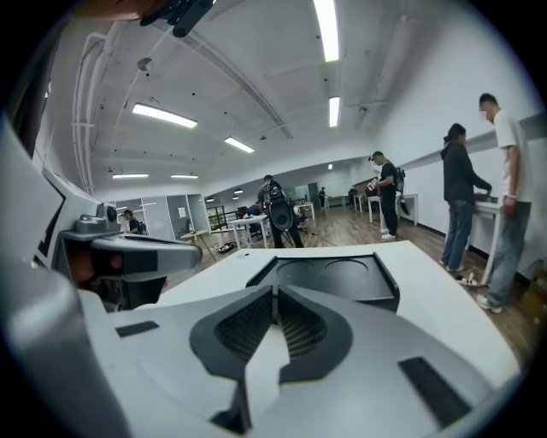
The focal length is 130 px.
Is the distance from the camera to the spot at pixel (363, 149) smaller than the distance from the camera to the spot at pixel (303, 109)? Return a boolean.
False
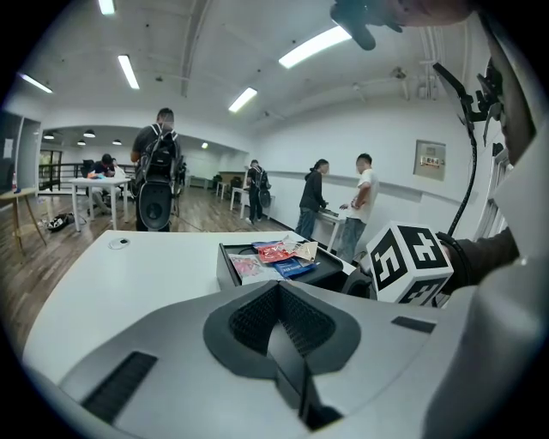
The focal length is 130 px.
Is the distance from the camera to the spot at pixel (325, 184) smaller than the distance from the camera to the spot at pixel (282, 295)? Return a boolean.
False
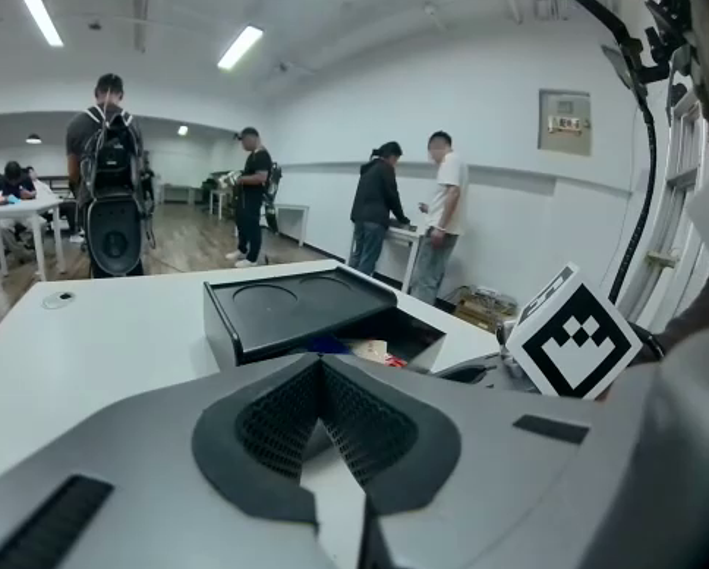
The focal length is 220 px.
Is the distance from the camera to the spot at pixel (497, 97) smaller than the distance from the camera to the spot at pixel (368, 318)? Return a boolean.
False
